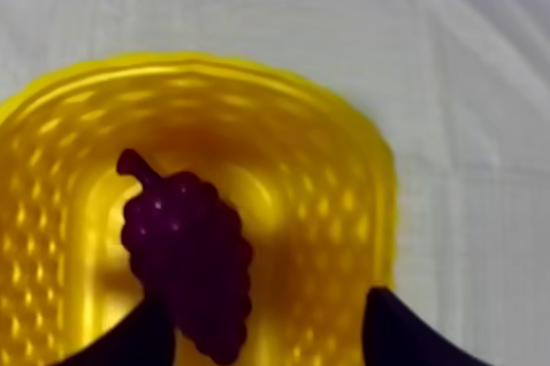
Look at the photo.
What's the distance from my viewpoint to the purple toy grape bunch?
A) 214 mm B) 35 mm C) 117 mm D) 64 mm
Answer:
A)
